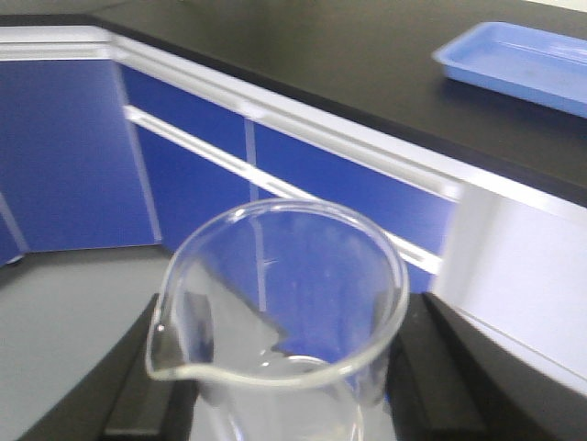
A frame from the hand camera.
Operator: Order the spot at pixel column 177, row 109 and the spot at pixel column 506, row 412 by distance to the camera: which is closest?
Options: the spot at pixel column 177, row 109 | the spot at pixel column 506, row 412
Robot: the spot at pixel column 506, row 412
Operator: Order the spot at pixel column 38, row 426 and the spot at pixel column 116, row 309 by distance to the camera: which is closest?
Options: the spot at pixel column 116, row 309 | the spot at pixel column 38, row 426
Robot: the spot at pixel column 38, row 426
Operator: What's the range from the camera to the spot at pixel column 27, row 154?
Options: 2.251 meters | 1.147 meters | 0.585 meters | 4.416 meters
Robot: 1.147 meters
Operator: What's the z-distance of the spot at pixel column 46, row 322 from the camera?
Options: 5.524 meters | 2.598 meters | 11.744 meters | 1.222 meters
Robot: 1.222 meters
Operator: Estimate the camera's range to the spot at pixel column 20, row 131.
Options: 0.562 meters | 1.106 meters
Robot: 1.106 meters
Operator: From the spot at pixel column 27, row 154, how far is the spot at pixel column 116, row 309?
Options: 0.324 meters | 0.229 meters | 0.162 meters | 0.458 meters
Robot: 0.458 meters
